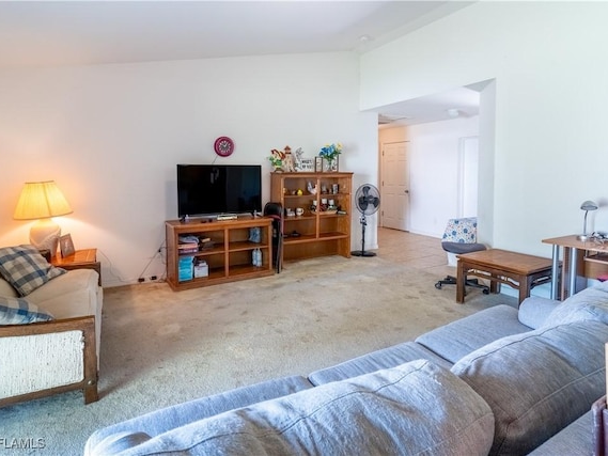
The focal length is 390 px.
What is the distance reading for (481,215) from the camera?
14.2ft

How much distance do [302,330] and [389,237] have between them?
483 centimetres

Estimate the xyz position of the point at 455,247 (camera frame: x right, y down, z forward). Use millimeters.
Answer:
(1720, 218, 4422)

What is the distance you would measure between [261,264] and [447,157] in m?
4.27

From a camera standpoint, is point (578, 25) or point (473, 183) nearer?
point (578, 25)

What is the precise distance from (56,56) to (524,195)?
4.63 metres

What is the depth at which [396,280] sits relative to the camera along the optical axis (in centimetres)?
460

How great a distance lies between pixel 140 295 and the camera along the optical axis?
4.18 m

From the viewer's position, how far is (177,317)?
353cm

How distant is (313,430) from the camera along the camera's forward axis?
2.42 feet

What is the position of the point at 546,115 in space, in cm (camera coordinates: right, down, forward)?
(224, -104, 359)

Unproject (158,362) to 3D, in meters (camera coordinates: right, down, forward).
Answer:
(-0.99, 0.92, 2.71)

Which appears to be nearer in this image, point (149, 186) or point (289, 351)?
point (289, 351)

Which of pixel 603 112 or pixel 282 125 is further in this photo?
pixel 282 125

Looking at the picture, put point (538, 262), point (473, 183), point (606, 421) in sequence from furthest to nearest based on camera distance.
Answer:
point (473, 183) > point (538, 262) > point (606, 421)

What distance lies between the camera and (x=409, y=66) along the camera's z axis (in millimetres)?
5051

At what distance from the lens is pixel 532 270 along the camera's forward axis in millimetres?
3224

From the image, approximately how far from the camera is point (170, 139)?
4.66 m

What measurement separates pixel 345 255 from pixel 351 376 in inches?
171

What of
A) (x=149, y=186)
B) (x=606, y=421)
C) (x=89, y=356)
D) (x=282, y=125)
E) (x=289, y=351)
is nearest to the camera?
(x=606, y=421)

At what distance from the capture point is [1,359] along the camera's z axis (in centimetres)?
202

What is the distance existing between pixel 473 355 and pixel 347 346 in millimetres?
1850

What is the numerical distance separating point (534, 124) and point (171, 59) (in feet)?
12.8
